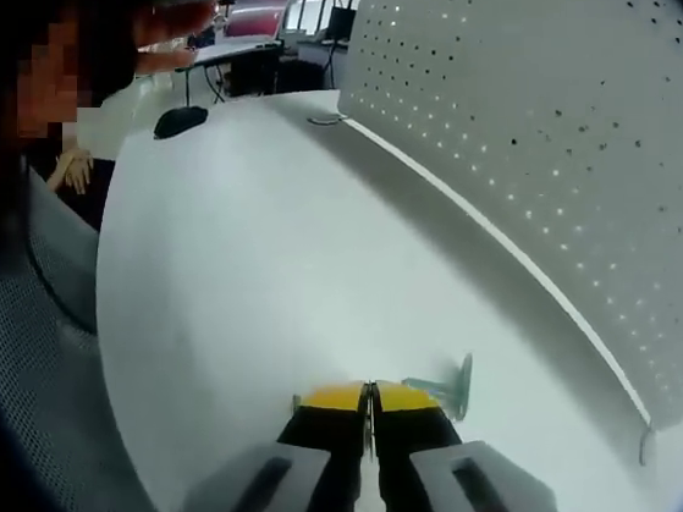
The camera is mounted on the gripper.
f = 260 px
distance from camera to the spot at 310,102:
45.7 cm.
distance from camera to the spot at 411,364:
15.2 cm.
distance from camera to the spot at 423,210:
26.0 cm.
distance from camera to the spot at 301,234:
21.6 cm.
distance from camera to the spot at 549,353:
16.1 cm.
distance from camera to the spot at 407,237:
23.0 cm.
